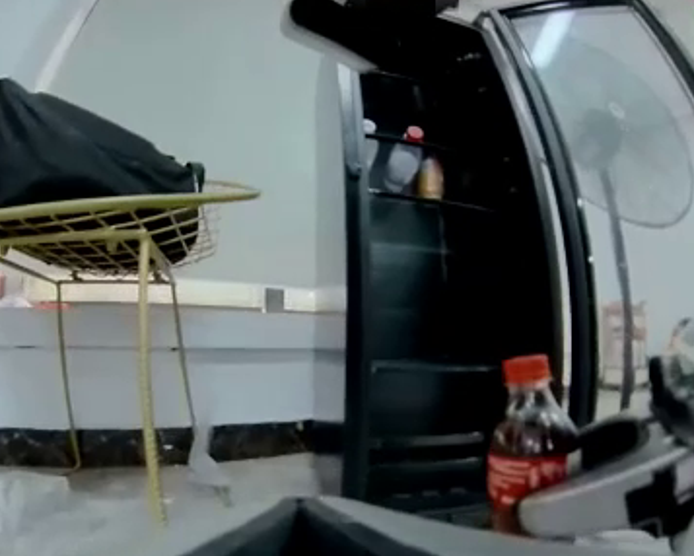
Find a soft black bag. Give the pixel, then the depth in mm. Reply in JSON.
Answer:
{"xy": [72, 154], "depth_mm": 250}

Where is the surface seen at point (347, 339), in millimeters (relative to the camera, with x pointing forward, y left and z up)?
(373, -1, -78)

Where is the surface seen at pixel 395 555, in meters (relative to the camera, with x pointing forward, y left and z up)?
(0.053, -0.016, -0.067)

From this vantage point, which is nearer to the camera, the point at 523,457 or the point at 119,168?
the point at 523,457

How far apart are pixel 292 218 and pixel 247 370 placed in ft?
1.98

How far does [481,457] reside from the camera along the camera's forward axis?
1.428ft

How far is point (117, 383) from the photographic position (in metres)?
0.52

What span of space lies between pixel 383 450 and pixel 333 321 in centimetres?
21.2

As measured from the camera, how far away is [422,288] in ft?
2.51

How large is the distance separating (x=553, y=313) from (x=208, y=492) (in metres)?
0.72

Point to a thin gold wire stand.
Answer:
(109, 232)

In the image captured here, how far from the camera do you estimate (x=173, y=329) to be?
0.62 metres

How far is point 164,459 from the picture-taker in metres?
0.52

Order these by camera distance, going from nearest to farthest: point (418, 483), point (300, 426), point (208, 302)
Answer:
point (418, 483)
point (300, 426)
point (208, 302)

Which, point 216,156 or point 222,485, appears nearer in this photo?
point 222,485

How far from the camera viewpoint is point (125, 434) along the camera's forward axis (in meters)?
0.49

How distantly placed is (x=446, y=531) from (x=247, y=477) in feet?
2.11

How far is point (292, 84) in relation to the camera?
124.1cm

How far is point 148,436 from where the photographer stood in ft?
0.66
